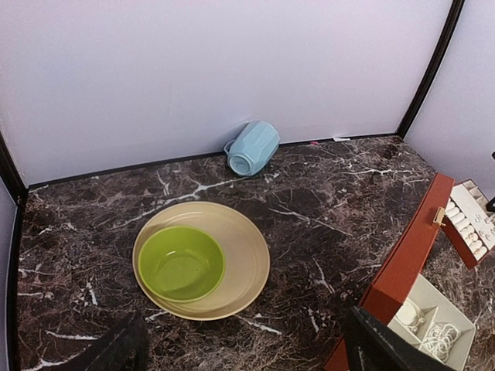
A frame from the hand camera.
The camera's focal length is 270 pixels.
I'm about to grab the pale blue mug. How wide is it (metres)? A rough figure will do.

0.08

Tell me how far into the scene the lime-green bowl sits, measured from the camera. I need it in metres. A rough figure will do.

0.36

Which is nearer in depth, the pale blue mug or the tan plate?

tan plate

What's the 3D distance the tan plate at (241, 239) to the pale blue mug at (251, 150) (metres)? A rough figure will do.

0.17

